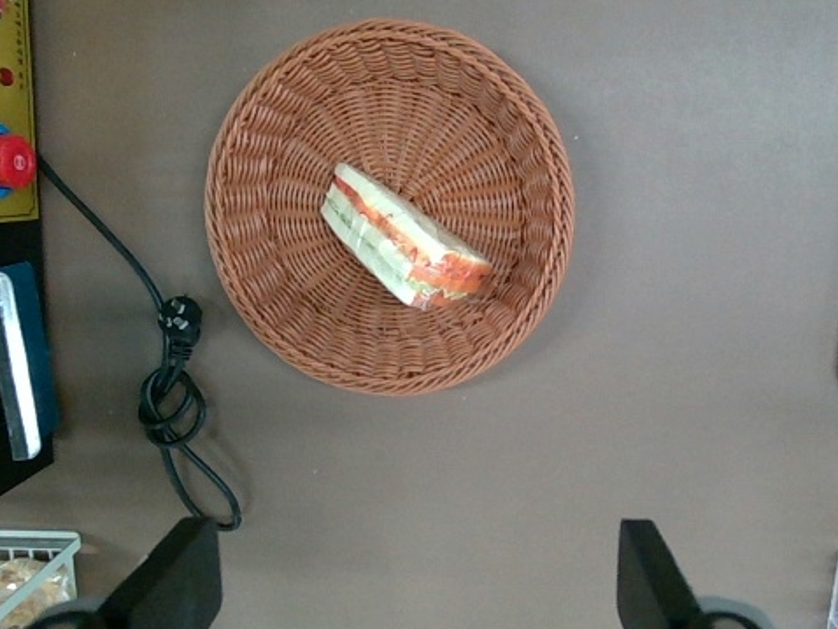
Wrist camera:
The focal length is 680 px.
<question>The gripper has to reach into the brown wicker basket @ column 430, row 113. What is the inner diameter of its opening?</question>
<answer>276 mm</answer>
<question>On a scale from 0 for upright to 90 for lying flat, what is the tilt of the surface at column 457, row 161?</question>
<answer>86°</answer>
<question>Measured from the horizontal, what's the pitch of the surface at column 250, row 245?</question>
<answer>53°</answer>
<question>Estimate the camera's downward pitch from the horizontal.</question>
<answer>77°</answer>
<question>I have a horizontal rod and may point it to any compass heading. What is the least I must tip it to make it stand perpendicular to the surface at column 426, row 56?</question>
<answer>30°</answer>
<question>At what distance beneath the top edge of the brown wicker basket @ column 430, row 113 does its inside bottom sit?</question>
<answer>43 mm</answer>
